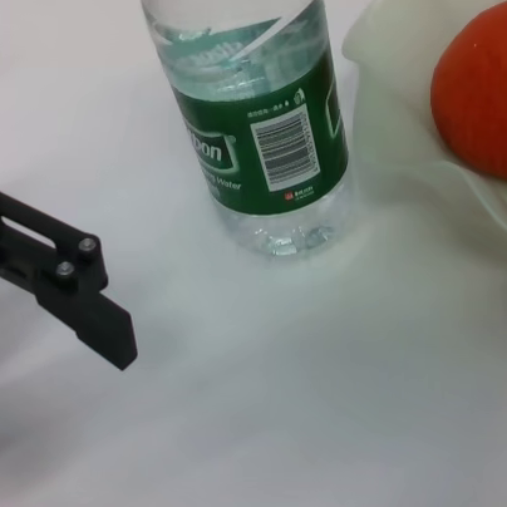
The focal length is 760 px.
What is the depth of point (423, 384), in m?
0.267
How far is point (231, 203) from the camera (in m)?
0.298
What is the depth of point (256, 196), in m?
0.289
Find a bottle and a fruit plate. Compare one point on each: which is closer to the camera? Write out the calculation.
Bottle: pixel (244, 53), depth ≈ 24.7 cm
Fruit plate: pixel (403, 32), depth ≈ 33.0 cm
Depths: 24.7 < 33.0
Closer to the camera: bottle
